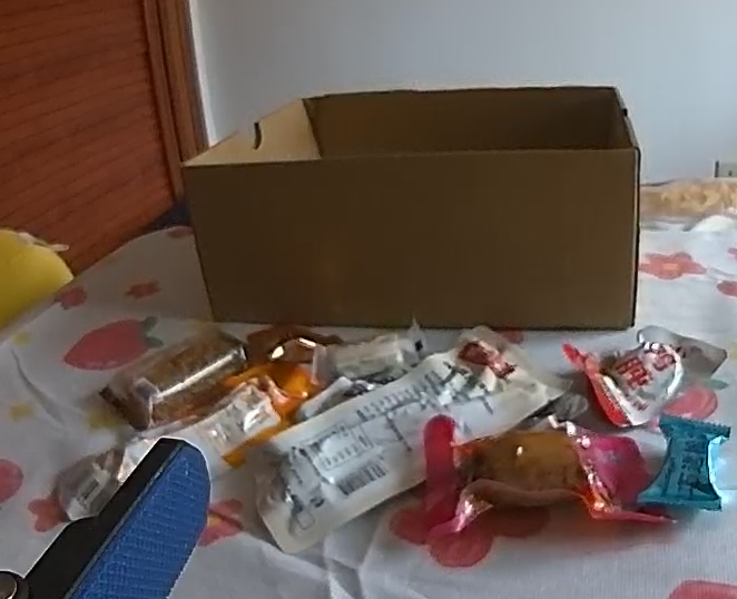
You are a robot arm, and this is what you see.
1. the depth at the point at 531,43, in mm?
about 1951 mm
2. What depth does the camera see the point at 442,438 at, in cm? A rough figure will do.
about 31 cm
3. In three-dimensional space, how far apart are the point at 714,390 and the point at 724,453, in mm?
about 55 mm
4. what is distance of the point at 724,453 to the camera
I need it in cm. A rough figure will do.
about 30 cm
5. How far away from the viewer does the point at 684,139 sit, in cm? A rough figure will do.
about 193 cm
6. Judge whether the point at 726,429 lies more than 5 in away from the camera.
yep
